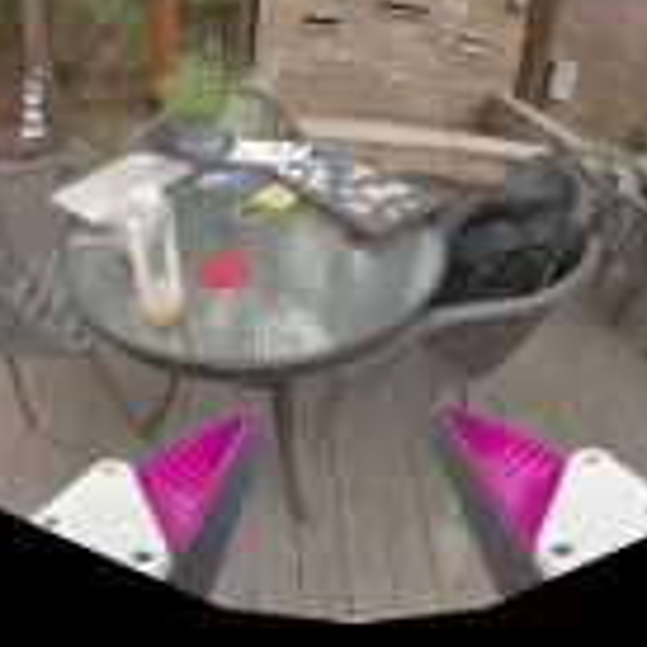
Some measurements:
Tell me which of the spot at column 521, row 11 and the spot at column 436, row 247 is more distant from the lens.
The spot at column 521, row 11.
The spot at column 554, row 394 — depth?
4.7 feet.
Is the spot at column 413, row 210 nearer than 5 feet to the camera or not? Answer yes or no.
Yes.
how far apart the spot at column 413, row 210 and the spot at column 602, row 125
15.3 feet.
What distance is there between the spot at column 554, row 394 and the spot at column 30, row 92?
12.7 feet.
